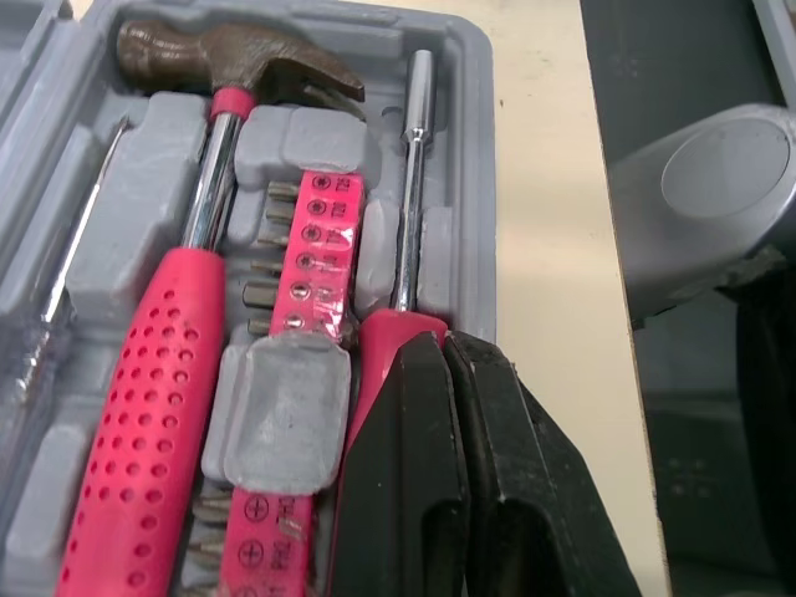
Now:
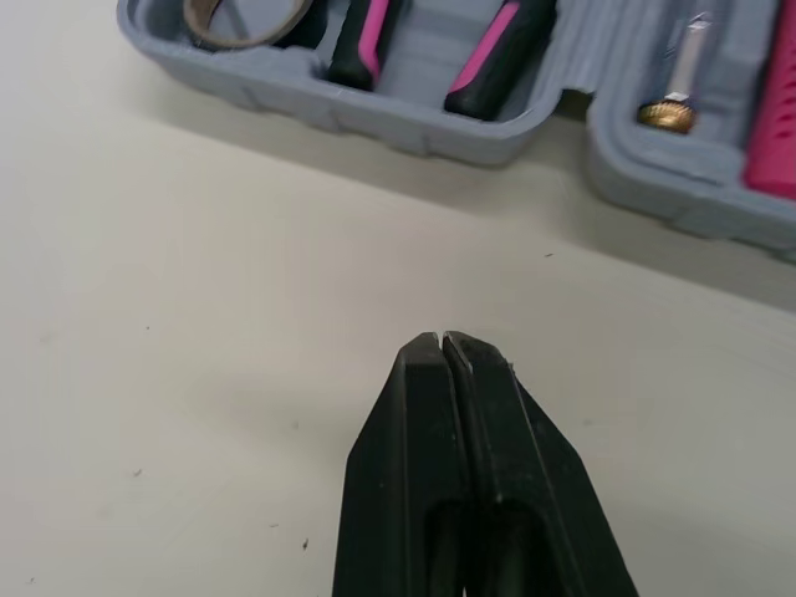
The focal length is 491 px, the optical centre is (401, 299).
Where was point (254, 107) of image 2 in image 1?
out of view
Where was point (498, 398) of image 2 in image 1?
on the gripper
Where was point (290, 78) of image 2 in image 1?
out of view
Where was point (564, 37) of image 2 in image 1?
out of view
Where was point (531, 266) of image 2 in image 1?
out of view
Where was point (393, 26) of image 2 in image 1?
out of view
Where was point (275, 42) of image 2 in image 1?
out of view
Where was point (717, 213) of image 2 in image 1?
out of view
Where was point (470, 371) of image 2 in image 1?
on the gripper
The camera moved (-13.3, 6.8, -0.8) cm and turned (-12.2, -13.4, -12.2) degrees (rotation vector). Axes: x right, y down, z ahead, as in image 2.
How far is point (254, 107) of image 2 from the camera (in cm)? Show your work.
Same point in image 1: out of view, so can't triangulate
Estimated depth ≈ 14.1 cm
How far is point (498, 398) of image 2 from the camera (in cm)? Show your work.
Same point in image 1: it moves with the camera, so can't triangulate
Estimated depth ≈ 6.9 cm
